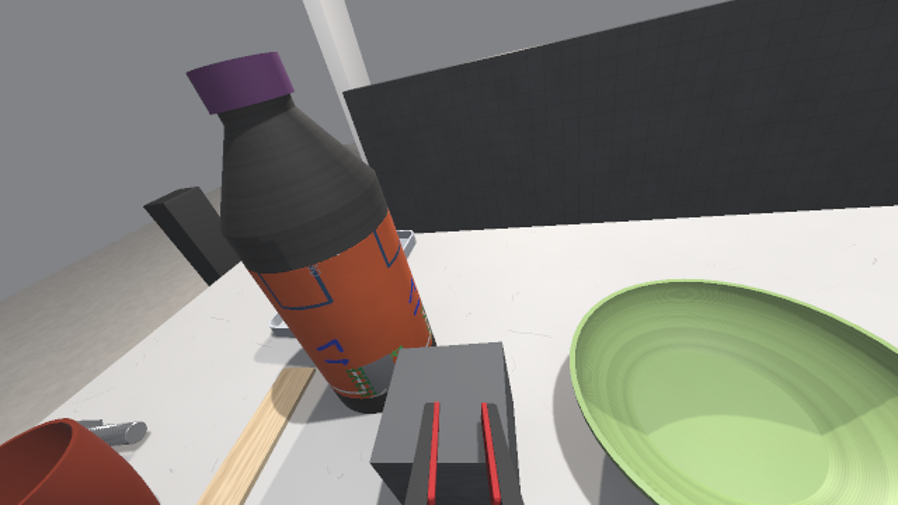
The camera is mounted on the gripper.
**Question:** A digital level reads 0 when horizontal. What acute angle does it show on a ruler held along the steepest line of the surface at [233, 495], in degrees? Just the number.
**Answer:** 1

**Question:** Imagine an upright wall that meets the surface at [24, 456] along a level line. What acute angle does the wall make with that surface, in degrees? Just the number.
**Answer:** 3

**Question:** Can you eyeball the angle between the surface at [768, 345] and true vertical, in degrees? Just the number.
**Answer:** 55

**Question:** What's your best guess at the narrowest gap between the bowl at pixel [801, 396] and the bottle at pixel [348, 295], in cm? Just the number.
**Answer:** 7.5

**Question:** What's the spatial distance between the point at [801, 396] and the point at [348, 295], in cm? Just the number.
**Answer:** 19.3

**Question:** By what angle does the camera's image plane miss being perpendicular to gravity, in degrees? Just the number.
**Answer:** 57

